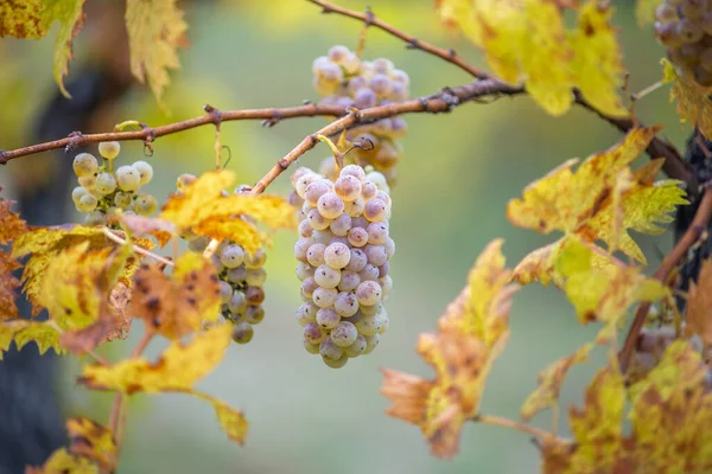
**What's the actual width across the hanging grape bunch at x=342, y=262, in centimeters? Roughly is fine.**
7 cm

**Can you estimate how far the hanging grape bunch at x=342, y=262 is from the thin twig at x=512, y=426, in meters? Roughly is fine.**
0.22 m

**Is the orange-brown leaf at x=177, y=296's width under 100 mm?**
yes

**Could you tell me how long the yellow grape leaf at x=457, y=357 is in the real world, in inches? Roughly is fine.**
5 in

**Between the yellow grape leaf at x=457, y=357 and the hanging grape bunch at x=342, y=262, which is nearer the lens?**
the yellow grape leaf

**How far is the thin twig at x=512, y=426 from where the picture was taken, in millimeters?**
635 mm

